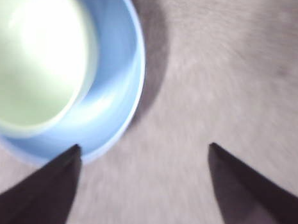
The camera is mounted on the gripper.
wrist cam: the bowl located at column 20, row 43 above or below the jaws' center line, how far
Give it in inches. Answer in JSON. Positive means down.
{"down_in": -0.3}
With respect to the gripper, is the bowl located at column 20, row 43 located on the left or on the right? Answer in JSON.
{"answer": "left"}
Need the left-right offset of the plate located at column 120, row 78 wrt the fingertips. Give it in inches. Answer in JSON. Positive means right.
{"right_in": -0.8}
Given the gripper's current pointing direction, how far ahead of the fingertips is the plate located at column 120, row 78, in inches? Answer in JSON.
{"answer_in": 5.3}
